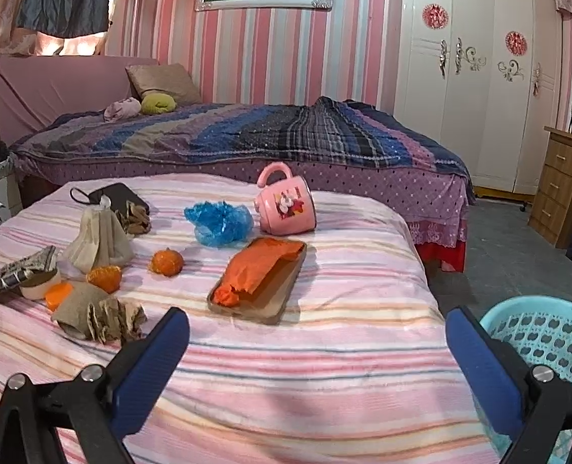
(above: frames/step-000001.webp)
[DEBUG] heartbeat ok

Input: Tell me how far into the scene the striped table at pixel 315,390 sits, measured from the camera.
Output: 8.3 inches
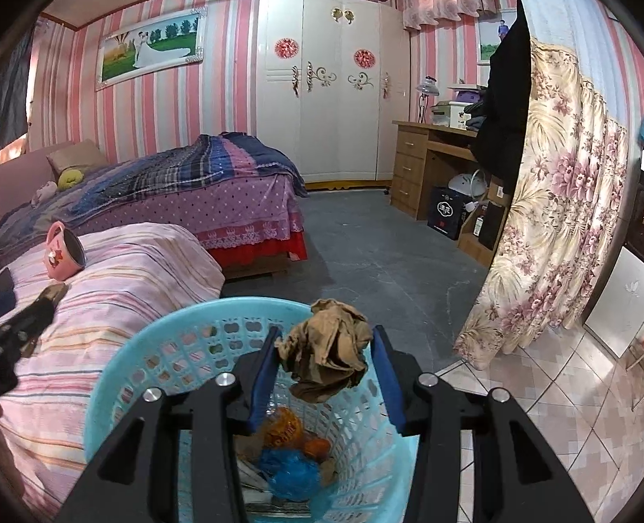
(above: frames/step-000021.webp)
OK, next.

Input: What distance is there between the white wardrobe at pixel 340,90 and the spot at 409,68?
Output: 34.9 inches
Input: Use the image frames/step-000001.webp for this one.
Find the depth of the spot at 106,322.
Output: 9.1 inches
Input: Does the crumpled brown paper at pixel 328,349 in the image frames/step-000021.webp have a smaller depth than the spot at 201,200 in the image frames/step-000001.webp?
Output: Yep
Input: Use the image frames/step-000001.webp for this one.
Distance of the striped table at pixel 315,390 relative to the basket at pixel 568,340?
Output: 13.4 inches
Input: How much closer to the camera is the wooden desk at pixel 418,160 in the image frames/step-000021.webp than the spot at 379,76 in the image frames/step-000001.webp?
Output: 34.9 inches
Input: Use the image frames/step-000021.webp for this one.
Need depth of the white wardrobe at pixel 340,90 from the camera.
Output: 78.1 inches
